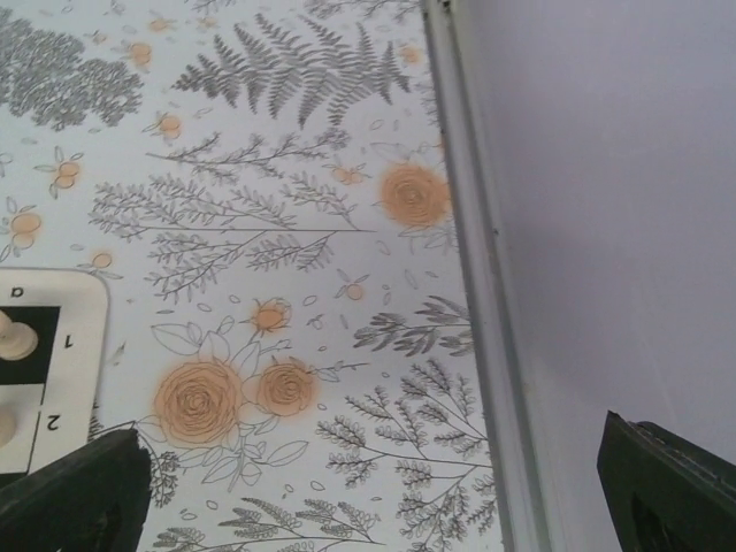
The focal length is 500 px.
What's the length of the vector from the surface at (48,105) to the surface at (312,429)?
23.5 cm
Where along the depth axis is the surface at (223,62), counting from the camera?
32.2 cm
By how much does the camera's distance to the surface at (503,39) exceed its distance to the surface at (412,303)?
8.4 cm
How far off is the surface at (48,105) from whoever took this picture?
28.2 cm
Camera distance of the surface at (602,193)?
26.9 cm
